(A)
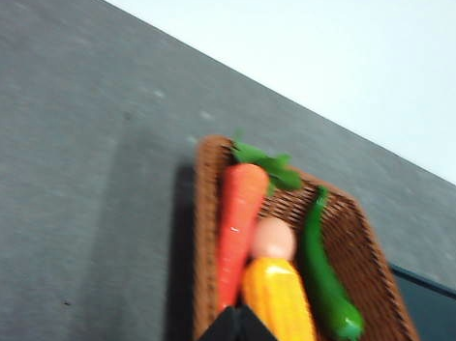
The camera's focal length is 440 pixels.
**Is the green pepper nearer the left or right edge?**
Right

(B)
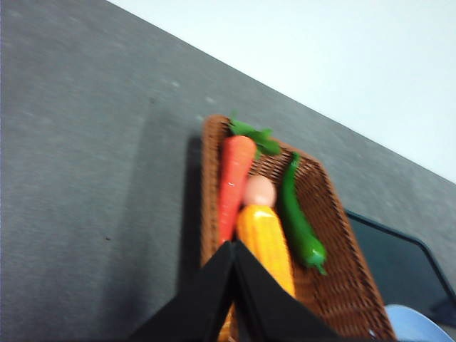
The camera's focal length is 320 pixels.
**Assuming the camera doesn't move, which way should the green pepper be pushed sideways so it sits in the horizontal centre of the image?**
Left

